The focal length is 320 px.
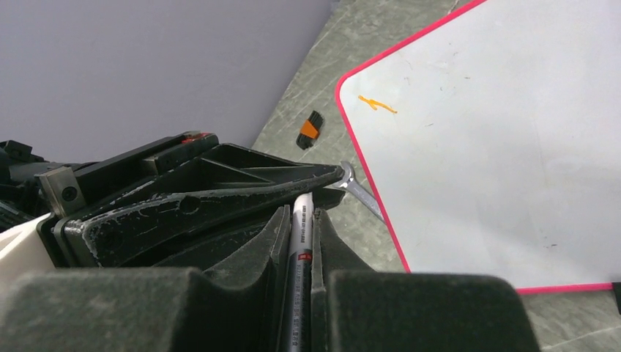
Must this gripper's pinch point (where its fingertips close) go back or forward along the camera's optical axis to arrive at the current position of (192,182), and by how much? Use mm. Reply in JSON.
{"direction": "forward", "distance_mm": 24}

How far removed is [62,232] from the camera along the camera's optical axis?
120 millimetres

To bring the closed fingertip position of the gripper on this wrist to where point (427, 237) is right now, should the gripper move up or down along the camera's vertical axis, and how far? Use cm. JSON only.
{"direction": "down", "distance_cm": 5.2}

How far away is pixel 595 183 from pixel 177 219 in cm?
32.0

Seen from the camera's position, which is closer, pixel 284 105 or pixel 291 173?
pixel 291 173

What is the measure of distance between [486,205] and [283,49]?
57.0 centimetres

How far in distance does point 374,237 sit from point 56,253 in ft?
1.348

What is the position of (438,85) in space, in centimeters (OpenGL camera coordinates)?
(11.8, 8.6, -30.7)

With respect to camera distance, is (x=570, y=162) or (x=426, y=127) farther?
(x=426, y=127)

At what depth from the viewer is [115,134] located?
24.94 inches

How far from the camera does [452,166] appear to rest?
12.61 inches

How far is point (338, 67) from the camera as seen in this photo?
63.7 cm

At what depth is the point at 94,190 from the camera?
0.463 ft

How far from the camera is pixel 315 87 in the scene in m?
0.670

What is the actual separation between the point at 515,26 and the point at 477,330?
12.21 inches

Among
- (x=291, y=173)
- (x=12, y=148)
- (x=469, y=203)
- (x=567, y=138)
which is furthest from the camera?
(x=469, y=203)

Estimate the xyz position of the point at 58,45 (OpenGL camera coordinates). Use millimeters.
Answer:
(-422, 210, -514)

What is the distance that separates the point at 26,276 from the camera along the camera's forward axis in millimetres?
118

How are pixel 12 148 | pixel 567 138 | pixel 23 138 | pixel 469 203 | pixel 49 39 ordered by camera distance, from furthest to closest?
1. pixel 23 138
2. pixel 49 39
3. pixel 469 203
4. pixel 567 138
5. pixel 12 148

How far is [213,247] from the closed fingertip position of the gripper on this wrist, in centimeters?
4.8

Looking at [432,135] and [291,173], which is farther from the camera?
[432,135]

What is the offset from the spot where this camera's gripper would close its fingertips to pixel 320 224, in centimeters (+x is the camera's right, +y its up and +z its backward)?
(0.7, 0.0, 3.3)

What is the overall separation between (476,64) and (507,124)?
0.061 metres

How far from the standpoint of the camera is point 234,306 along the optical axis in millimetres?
42

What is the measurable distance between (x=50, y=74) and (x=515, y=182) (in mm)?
696

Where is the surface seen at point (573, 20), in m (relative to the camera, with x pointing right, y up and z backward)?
(0.199, 0.118, -0.243)

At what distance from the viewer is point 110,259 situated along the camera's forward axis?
0.406 feet
